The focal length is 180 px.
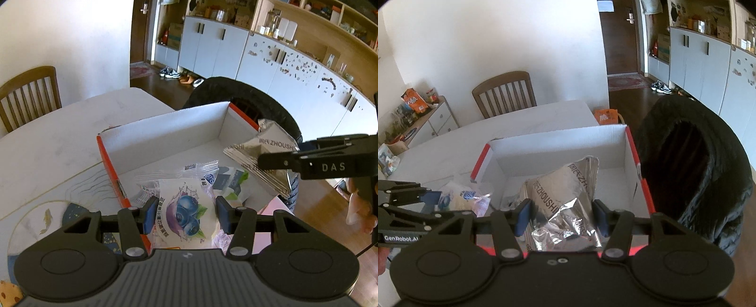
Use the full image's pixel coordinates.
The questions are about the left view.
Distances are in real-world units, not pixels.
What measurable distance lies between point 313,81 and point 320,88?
9.6 cm

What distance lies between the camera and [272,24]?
139.2 cm

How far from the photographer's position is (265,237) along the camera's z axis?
0.936 ft

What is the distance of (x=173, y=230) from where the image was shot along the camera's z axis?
12.3cm

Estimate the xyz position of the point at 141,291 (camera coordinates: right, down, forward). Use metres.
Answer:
(-0.013, 0.040, 0.040)

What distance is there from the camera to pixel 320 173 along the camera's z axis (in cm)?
10.9

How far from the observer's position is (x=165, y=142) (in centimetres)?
34.8

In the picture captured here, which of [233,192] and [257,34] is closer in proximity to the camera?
[233,192]

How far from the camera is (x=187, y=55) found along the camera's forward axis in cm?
220.1

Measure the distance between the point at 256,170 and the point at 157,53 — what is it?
3068 millimetres

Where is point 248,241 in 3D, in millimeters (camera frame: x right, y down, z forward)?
(26, 35, 65)

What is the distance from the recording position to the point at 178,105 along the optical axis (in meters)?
1.984

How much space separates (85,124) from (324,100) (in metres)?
1.819

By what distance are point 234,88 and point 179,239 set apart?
66.2cm

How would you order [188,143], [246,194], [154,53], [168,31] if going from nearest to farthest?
[246,194]
[188,143]
[168,31]
[154,53]

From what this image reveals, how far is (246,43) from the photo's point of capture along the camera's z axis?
153.7 cm

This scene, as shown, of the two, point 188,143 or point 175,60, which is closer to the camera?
point 188,143
